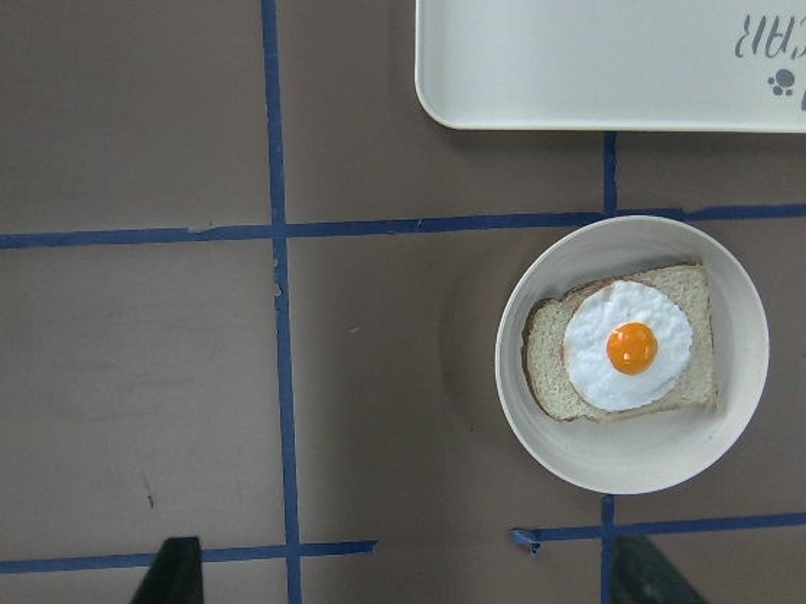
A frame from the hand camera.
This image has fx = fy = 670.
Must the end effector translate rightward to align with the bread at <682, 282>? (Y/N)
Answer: Y.
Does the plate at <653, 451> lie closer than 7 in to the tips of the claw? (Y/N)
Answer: N.
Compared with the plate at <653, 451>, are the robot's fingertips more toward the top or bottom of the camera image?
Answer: Bottom.
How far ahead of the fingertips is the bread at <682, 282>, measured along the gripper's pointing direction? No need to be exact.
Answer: Around 32 cm.
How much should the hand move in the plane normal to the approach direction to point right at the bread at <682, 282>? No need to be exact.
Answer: Right 22 cm, up 4 cm.
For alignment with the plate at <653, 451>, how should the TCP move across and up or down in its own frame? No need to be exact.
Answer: Right 21 cm, down 8 cm.
